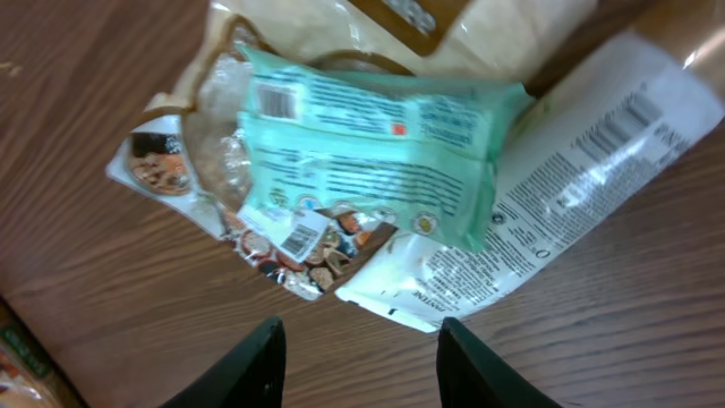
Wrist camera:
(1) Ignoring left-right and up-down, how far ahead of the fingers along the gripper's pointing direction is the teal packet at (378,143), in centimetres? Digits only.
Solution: 7.7
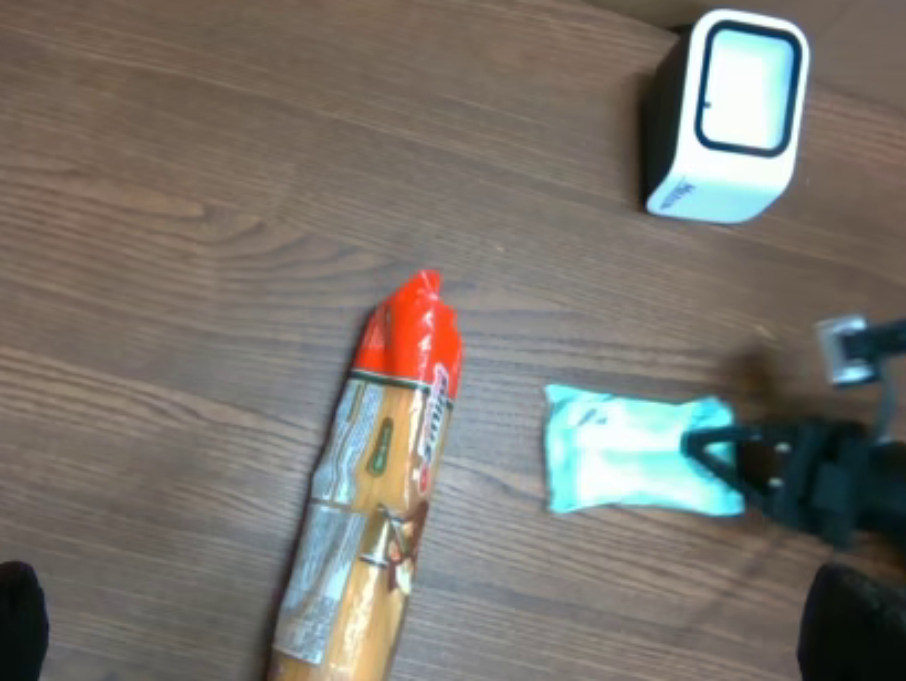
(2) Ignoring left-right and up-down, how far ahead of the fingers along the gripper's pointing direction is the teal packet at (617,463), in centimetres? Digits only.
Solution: 31.7
